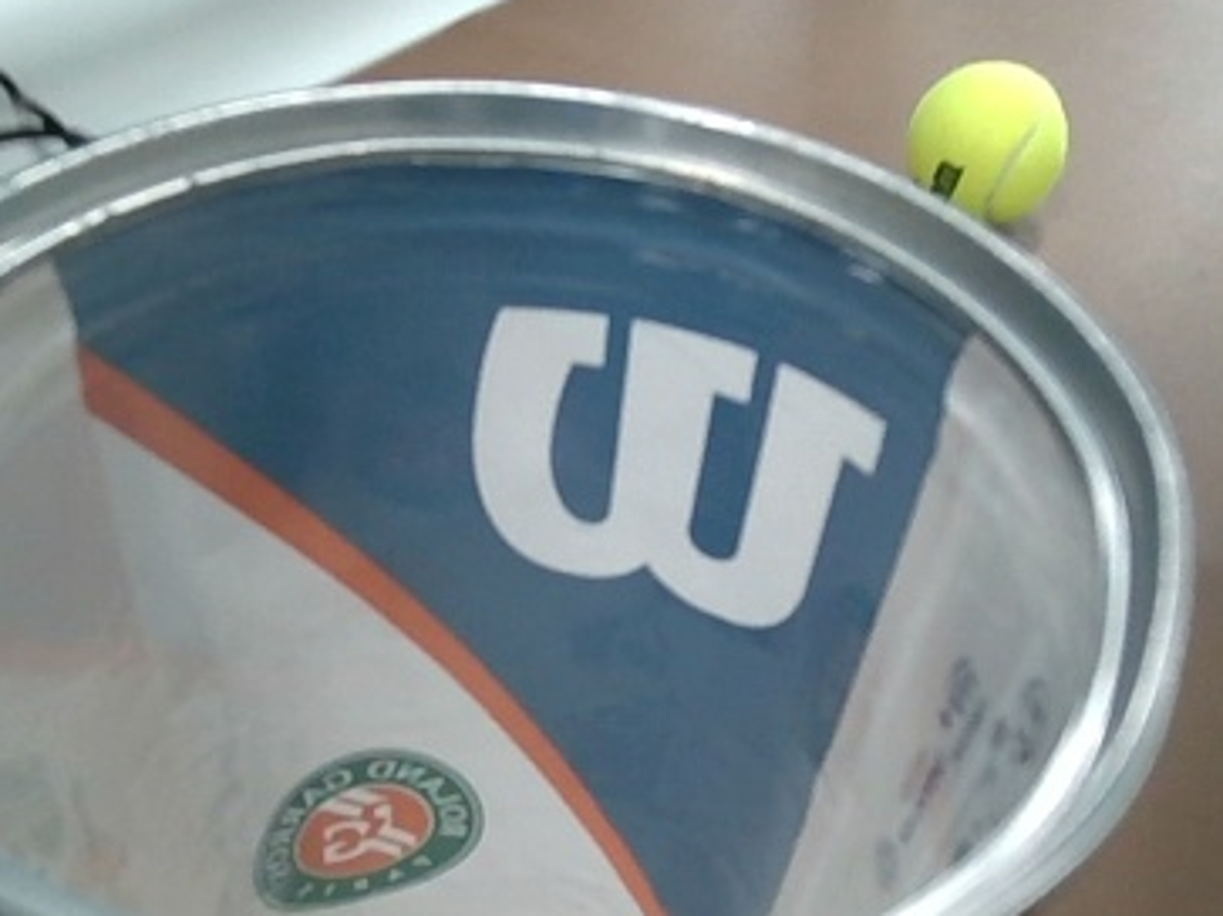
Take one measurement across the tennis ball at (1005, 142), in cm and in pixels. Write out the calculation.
Actual size ~ 6.6 cm
Endpoints: (922, 101), (1061, 170)
Size in the image = sqrt((1061 - 922)**2 + (170 - 101)**2) = 155 px
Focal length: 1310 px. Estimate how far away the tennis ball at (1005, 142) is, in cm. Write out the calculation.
Distance from the camera = focal length * actual size / size in the image = 1310 * 6.6 / 155 = 55.8 cm
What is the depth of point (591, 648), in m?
0.138
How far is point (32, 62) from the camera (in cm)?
67.3
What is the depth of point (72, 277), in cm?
10.6
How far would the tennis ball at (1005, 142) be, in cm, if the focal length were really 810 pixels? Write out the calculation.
Distance from the camera = focal length * actual size / size in the image = 810 * 6.6 / 155 = 34.5 cm
